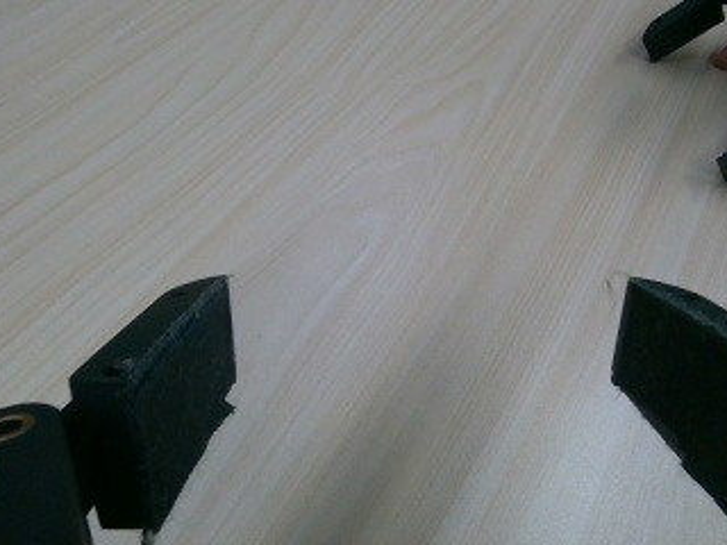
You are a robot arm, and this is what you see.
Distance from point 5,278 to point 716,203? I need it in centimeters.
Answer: 32
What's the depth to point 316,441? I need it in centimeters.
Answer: 18
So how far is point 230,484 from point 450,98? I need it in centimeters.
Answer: 21
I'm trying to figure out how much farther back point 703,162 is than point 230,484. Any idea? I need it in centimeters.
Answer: 8
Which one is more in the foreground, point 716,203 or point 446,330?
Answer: point 446,330
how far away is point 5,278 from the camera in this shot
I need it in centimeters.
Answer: 20
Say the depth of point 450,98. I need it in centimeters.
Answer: 27
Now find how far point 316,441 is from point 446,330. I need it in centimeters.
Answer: 7
